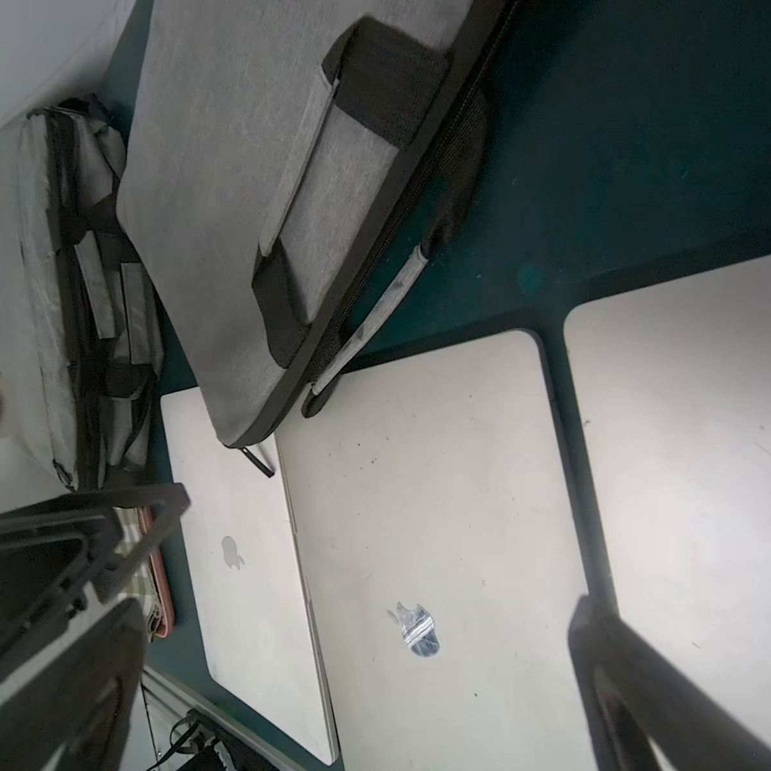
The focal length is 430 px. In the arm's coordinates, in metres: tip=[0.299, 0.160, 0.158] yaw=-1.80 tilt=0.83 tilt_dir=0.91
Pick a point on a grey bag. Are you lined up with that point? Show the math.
Grey bag: at (307, 108)
Where the gripper would land if lowered vertically: (576, 464)
Gap right in the picture: about -0.137 m
Gap up in the picture: about 0.165 m
Picture right, in the arm's axes = (cos(yaw), sin(yaw)) = (cos(-1.80), sin(-1.80)) = (-0.227, -0.974)
Picture up, in the arm's axes = (-sin(yaw), cos(yaw)) = (0.974, -0.227)
Move = gap right * picture right + gap up * picture up = -0.137 * (-0.227, -0.974) + 0.165 * (0.974, -0.227) = (0.192, 0.096) m
Goal = tip + move = (0.299, 0.160) + (0.192, 0.096) = (0.491, 0.256) m
Distance to move = sqrt(0.192^2 + 0.096^2) = 0.215 m
Lined up (within 0.02 m)? 0.215 >= 0.02, so no
